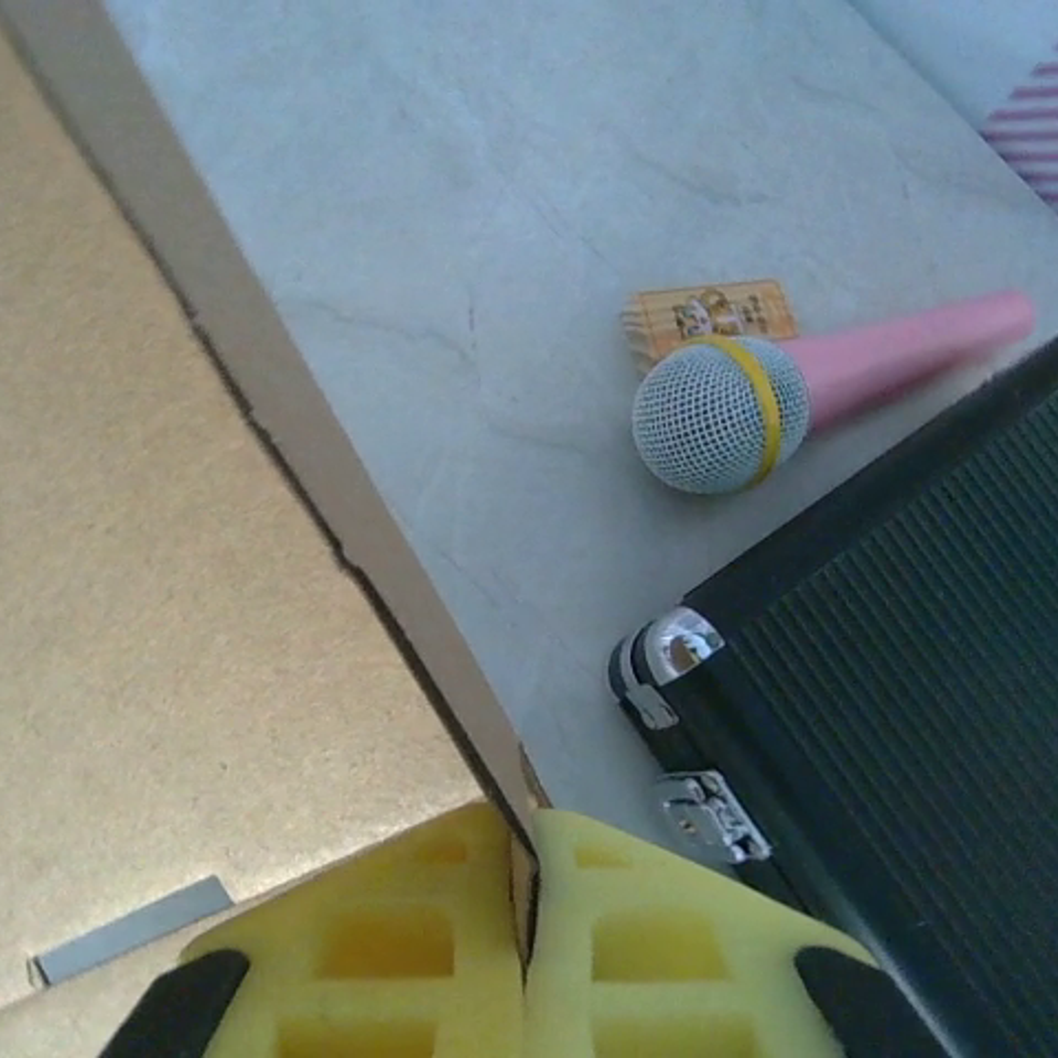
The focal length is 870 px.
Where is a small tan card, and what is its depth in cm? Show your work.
Pixel: (660, 320)
Edges: (628, 335), (785, 299)
Size in the image = sqrt((785 - 628)^2 + (335 - 299)^2) = 161 px
True size: about 6.2 cm
Depth = focal length * true size / size in the image = 870 * 6.2 / 161 = 33.5 cm
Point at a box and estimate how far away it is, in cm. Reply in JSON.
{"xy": [111, 684], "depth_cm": 24.4}
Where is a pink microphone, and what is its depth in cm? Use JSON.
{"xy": [728, 406], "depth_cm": 26.1}
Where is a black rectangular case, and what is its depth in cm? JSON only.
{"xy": [935, 710], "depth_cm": 22.5}
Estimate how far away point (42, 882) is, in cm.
22.8
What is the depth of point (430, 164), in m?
0.33
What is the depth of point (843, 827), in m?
0.21
